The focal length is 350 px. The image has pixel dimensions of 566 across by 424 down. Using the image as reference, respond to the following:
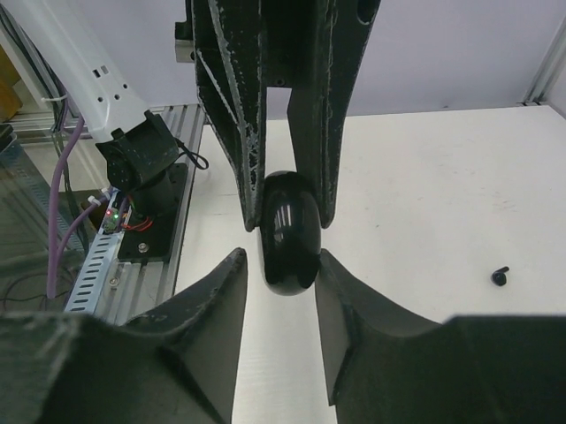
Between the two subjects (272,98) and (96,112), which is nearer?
(96,112)

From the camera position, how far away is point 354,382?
0.073 meters

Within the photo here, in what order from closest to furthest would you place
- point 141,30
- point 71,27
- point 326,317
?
point 326,317
point 71,27
point 141,30

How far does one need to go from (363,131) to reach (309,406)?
0.483 meters

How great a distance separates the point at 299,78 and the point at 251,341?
0.306 metres

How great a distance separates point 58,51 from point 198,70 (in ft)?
0.961

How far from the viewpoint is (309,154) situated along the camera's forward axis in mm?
132

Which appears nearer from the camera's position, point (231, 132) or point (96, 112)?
point (231, 132)

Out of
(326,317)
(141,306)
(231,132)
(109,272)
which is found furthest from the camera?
(109,272)

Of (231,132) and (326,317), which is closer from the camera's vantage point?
(326,317)

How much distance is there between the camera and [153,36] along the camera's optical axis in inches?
25.06

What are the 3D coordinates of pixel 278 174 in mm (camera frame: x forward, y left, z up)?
(134, 2, 15)

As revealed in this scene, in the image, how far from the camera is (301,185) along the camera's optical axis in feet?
0.424

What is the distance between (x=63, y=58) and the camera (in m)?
0.353

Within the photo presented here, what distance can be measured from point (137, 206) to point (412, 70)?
602mm

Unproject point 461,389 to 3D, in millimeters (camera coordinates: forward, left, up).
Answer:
(37, -19, -19)

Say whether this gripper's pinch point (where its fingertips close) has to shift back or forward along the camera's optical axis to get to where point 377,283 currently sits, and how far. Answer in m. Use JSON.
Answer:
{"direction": "forward", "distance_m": 0.270}

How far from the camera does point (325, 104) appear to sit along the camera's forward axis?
0.399ft

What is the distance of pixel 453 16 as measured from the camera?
2.098 ft

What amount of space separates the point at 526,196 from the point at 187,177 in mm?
528

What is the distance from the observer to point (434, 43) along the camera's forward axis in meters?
0.675

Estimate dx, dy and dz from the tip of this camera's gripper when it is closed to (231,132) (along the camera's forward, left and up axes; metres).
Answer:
(0.001, 0.022, 0.054)

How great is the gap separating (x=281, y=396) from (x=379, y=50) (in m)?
0.642

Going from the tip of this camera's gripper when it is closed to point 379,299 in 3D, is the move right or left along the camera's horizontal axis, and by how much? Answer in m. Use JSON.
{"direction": "right", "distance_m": 0.027}

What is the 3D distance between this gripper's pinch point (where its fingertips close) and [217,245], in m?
0.333

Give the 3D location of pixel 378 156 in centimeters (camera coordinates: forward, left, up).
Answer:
(59.2, -16.1, 9.9)

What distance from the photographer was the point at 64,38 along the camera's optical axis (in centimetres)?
34.6
